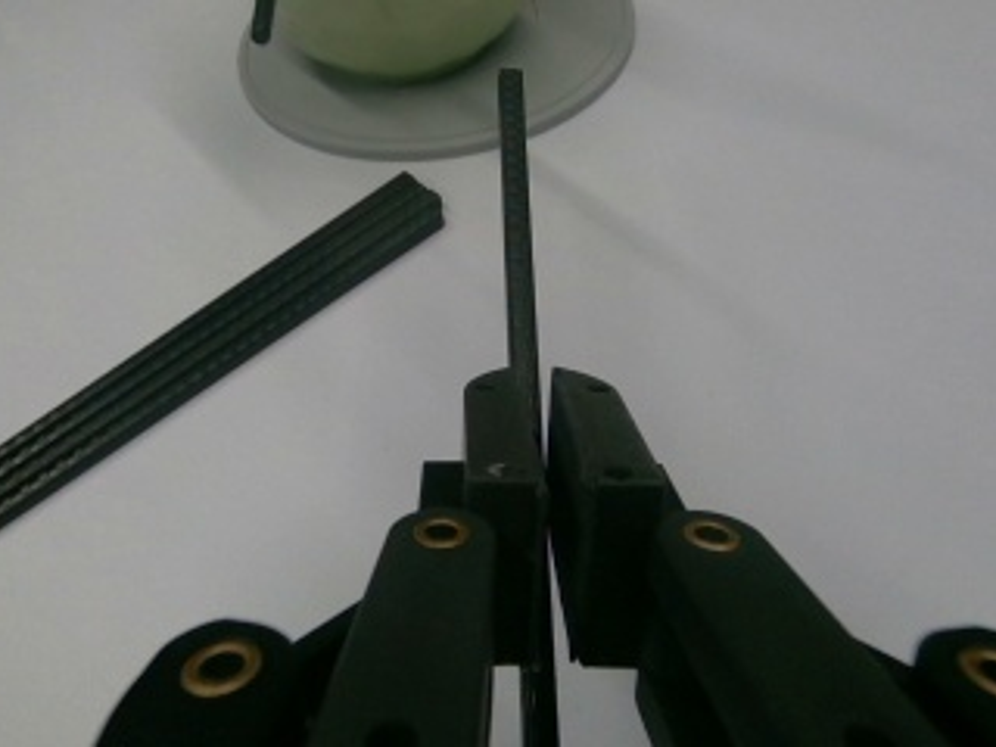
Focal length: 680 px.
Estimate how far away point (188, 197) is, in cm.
23.5
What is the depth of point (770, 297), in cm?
19.1
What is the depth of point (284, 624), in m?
0.153
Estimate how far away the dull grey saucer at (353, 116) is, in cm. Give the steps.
Actual size ≈ 14.0 cm
Edge pixels: (253, 105), (624, 64)
Apparent size = √((624 - 253)² + (105 - 64)²) = 373 px
Distance from the camera = focal length · actual size / apparent size = 680 · 14.0 / 373 = 25.5 cm
